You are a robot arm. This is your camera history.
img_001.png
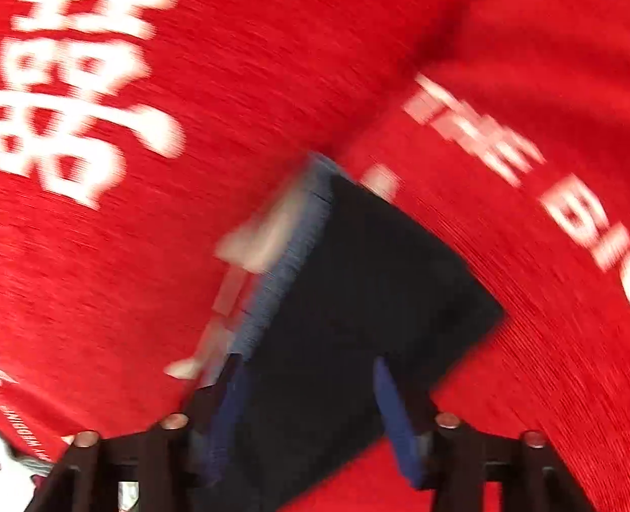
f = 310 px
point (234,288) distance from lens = 11.0 inches.
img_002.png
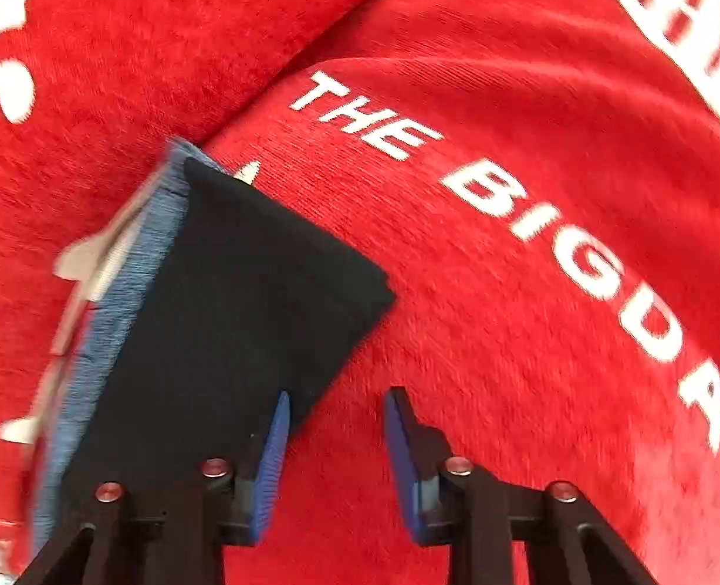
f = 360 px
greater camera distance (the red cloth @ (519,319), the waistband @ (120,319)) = The waistband.
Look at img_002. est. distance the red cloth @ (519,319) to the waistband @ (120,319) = 8.3 inches.
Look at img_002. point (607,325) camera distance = 4.7 inches.
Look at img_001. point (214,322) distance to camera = 11.7 inches.
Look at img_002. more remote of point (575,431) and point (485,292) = Point (485,292).
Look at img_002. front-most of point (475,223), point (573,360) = Point (573,360).
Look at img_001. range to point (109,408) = 14.5 inches.
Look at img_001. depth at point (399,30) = 6.6 inches.
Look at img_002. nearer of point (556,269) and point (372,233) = Point (556,269).
